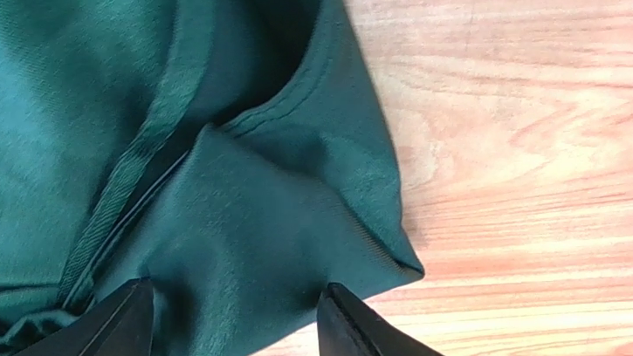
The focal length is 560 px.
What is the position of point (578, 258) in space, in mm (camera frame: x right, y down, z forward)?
(84, 27, 195)

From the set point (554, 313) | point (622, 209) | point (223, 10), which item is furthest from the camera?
point (554, 313)

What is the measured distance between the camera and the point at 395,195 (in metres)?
0.165

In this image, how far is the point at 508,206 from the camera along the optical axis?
0.178 meters

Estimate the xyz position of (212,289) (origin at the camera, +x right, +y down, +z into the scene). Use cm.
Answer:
(-2.9, 3.1, 15.3)

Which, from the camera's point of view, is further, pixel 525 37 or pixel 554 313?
pixel 554 313

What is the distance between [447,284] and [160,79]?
0.118 m

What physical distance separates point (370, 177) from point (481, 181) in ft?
0.112

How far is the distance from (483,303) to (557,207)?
4.4cm

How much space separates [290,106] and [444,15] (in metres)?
0.041

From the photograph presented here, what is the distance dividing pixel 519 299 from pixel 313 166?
9.8 cm

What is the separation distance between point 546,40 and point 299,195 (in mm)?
70

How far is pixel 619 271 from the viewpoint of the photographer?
0.201m

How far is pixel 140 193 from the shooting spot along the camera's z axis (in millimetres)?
153

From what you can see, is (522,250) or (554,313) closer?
(522,250)

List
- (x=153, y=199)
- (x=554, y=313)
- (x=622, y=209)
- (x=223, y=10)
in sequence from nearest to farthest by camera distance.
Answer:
(x=223, y=10)
(x=153, y=199)
(x=622, y=209)
(x=554, y=313)

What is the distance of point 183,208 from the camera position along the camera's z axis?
0.145m

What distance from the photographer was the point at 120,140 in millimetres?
146

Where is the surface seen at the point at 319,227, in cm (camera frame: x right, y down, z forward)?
(0.0, 1.4, 16.0)

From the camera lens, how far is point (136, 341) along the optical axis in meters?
0.120

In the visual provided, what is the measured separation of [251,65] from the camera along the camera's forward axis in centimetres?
13.9

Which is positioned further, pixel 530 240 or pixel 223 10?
pixel 530 240

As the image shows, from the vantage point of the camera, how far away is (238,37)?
134 millimetres
